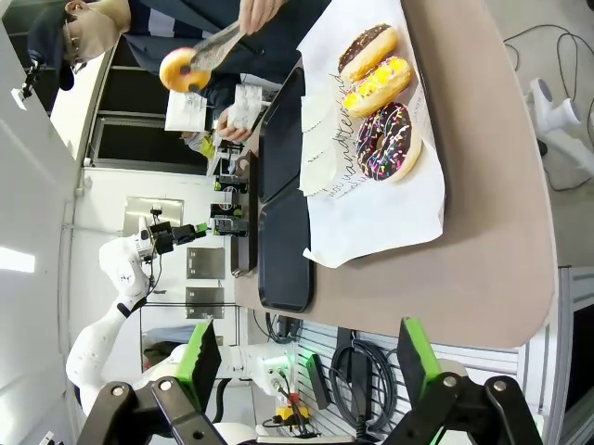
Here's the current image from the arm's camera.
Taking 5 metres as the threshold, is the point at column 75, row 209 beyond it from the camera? no
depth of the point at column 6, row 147 2.0 metres
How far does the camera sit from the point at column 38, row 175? 2.6 metres
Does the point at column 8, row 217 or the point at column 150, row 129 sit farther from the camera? the point at column 150, row 129
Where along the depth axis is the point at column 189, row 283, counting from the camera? 3.9 metres
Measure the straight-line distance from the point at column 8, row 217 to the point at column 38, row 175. 0.6 metres
